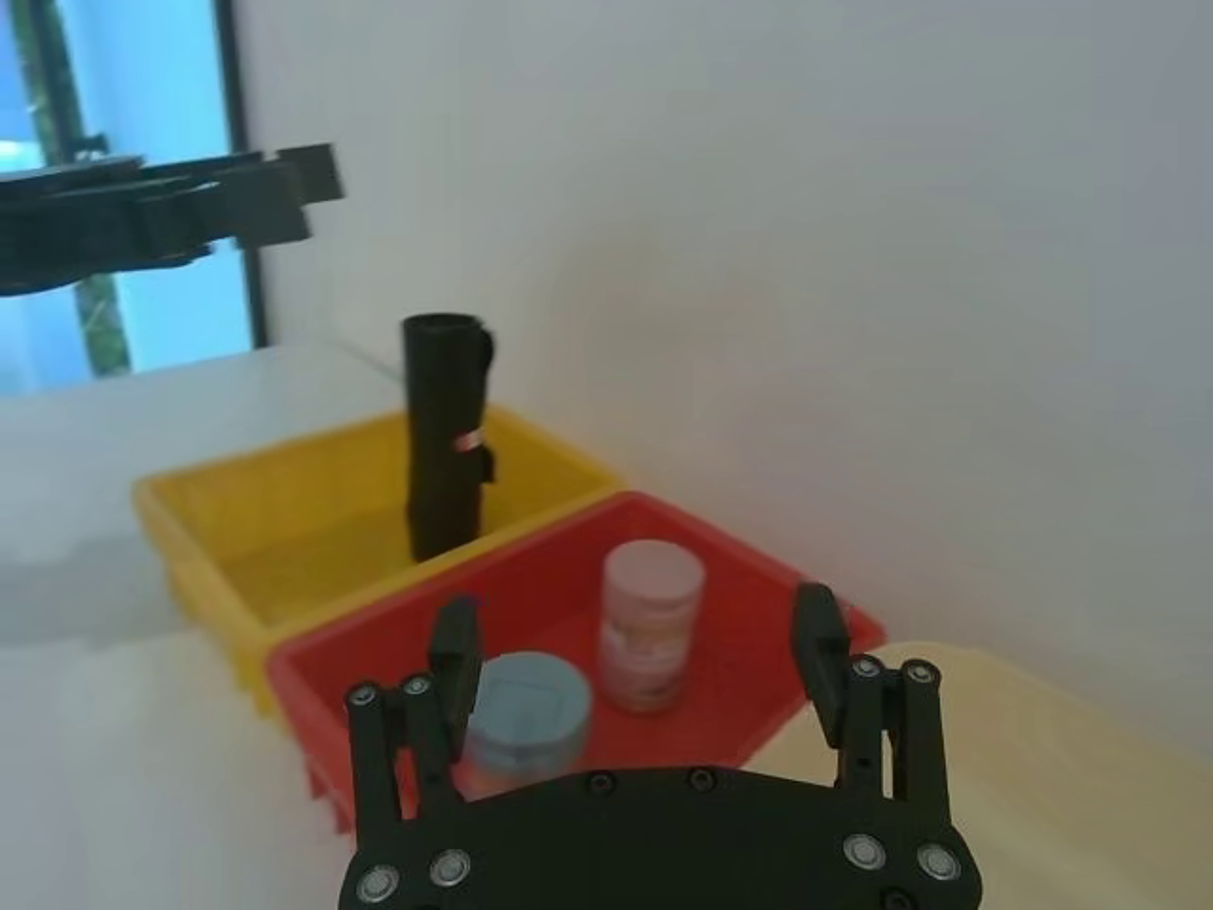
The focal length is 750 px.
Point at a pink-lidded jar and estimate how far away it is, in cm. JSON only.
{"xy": [651, 577], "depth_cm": 36.4}
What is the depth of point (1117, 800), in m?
0.321
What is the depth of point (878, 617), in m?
0.460
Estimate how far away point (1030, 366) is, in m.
0.365
